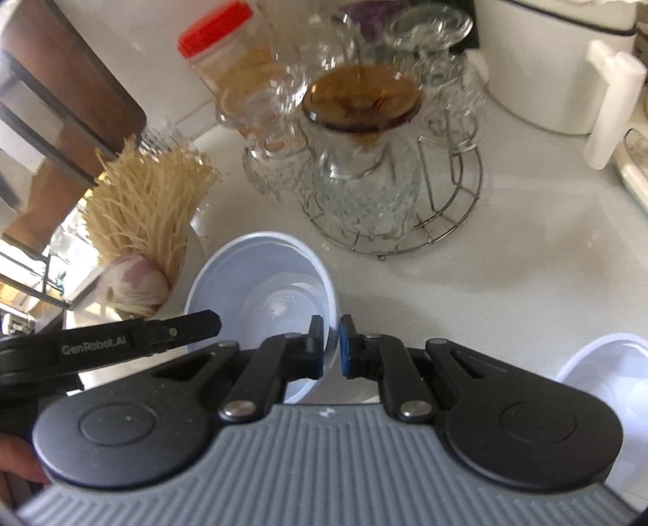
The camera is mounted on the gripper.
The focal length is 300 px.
From where this photo was taken, how far away is pixel [248, 335]? Round it.

From where the picture was taken, pixel [248, 335] is about 7 in away.

Would you say pixel [293, 20] is behind pixel [299, 474], depth-wise, from the camera's view? Yes or no?

yes

What's the camera's distance to the white speckled counter seen at [506, 283]? Round it.

Along the camera's viewing axis, the white speckled counter seen at [506, 283] is 8 in out.

Any idea how far the white speckled counter seen at [506, 283] is from pixel [282, 353]? Round it.

The vector from the white speckled counter seen at [506, 283] to pixel [282, 353] has a length of 7 in.

